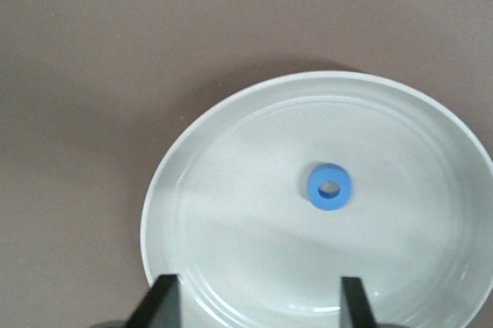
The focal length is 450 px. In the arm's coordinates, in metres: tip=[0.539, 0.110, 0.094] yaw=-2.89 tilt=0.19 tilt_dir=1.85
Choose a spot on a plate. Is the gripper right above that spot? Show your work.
Plate: pixel (233, 221)
Spot straight below the gripper: (269, 193)
Error right in the image ≈ -0.021 m
Error up in the image ≈ -0.017 m
Image right, in the arm's axes = (cos(yaw), sin(yaw)) = (cos(-2.89), sin(-2.89)) = (-0.969, -0.249)
Image up, in the arm's axes = (-sin(yaw), cos(yaw)) = (0.249, -0.969)
Move = error right · image right + error up · image up = -0.021 · (-0.969, -0.249) + (-0.017) · (0.249, -0.969) = (0.016, 0.022) m
Target = tip + move = (0.539, 0.110) + (0.016, 0.022) = (0.555, 0.132) m
Distance to move = √(0.016² + 0.022²) = 0.027 m
Lined up (within 0.02 m)? 0.027 ≥ 0.02, so no
